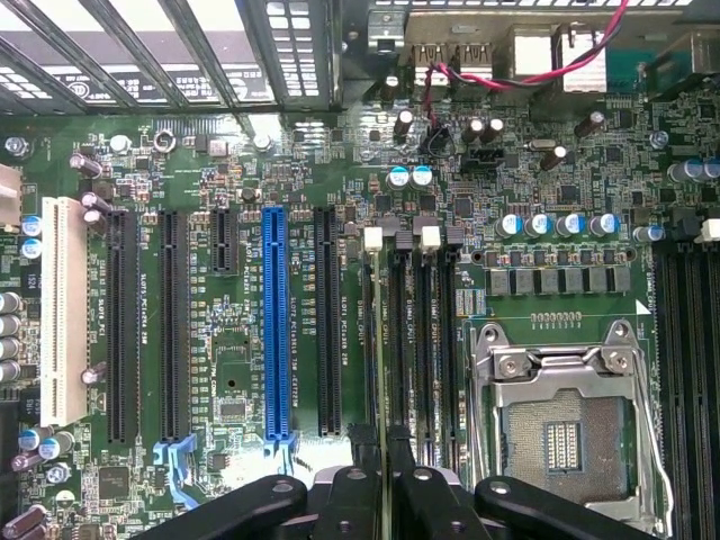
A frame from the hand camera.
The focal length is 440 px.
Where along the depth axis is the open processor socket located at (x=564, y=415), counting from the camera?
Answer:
181 millimetres
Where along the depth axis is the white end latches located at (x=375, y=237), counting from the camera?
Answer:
167 millimetres
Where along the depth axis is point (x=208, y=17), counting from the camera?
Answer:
124 millimetres
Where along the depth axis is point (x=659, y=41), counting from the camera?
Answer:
172 millimetres
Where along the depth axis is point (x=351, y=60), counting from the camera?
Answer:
172 millimetres
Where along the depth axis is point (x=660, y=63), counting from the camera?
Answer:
183 millimetres
